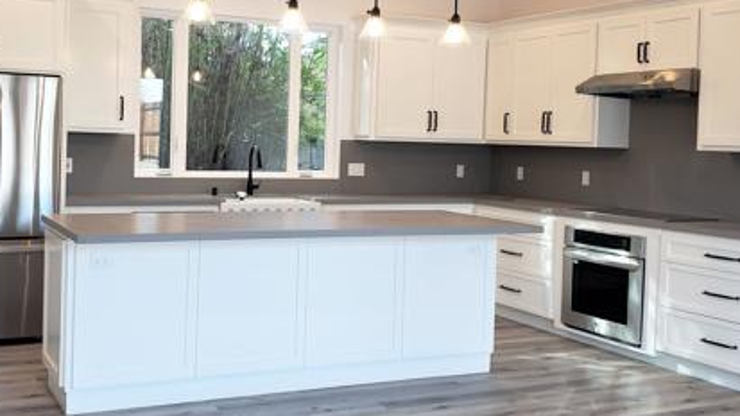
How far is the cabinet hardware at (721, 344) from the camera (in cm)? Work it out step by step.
Endpoints: (699, 339), (738, 349)
Real size ≈ 23.9 cm
Size in the image = √((738 − 699)² + (349 − 339)²) = 40 px
Focal length ≈ 860 px
Distance from the camera = focal length × real size / size in the image = 860 × 23.9 / 40 = 513.9 cm
